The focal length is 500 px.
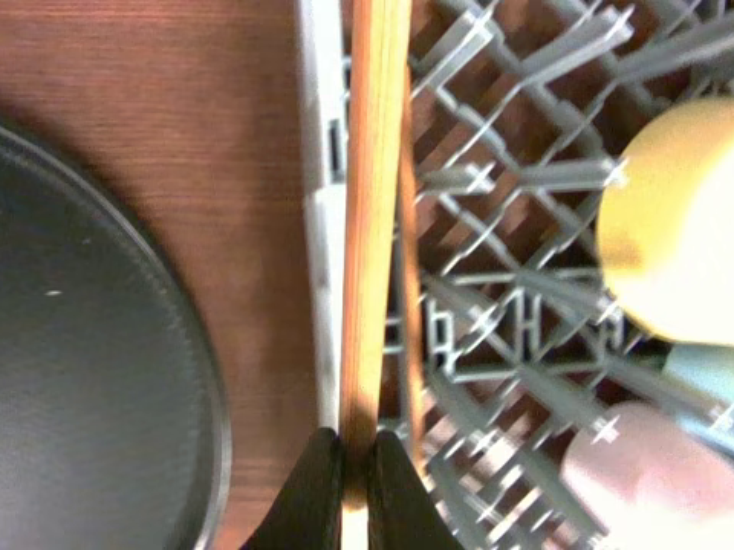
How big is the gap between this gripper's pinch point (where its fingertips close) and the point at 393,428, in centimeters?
19.2

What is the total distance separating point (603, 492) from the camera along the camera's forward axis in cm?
25.4

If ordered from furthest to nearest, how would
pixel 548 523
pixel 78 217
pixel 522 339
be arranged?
pixel 548 523 > pixel 522 339 > pixel 78 217

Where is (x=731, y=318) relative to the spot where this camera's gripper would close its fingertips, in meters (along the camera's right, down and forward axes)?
(0.153, -0.016, 0.113)

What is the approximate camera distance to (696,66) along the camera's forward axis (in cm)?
27.1

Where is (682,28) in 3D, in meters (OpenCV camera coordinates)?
(0.167, -0.131, 0.265)

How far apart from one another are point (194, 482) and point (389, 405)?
0.400 feet

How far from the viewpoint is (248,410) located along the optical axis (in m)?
0.287

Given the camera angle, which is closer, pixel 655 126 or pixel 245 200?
pixel 655 126

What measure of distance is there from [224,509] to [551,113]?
29.1 centimetres

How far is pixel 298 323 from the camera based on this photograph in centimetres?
28.3

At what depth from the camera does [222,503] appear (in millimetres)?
286

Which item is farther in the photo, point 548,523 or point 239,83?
point 548,523

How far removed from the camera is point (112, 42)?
25.1 centimetres

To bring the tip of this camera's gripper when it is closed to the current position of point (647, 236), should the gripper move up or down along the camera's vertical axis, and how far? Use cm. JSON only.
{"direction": "up", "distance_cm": 5.1}

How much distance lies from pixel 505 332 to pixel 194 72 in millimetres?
221

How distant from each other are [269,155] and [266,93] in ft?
0.106

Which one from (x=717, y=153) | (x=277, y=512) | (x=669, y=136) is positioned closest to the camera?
(x=277, y=512)

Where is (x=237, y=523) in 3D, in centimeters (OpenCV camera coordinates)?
(-7.8, 15.0, 29.7)

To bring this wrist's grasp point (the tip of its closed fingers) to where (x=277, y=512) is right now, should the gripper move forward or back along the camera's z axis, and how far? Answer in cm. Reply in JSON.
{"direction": "back", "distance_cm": 3.2}

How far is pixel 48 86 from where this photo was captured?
9.83 inches

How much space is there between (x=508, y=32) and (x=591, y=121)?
0.066 metres

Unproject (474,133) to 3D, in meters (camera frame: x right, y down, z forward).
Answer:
(0.056, -0.074, 0.261)

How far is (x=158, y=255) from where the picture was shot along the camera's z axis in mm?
256

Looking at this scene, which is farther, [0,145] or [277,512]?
[0,145]

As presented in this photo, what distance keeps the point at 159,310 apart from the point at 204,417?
0.066 metres

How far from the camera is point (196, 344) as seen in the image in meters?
0.264
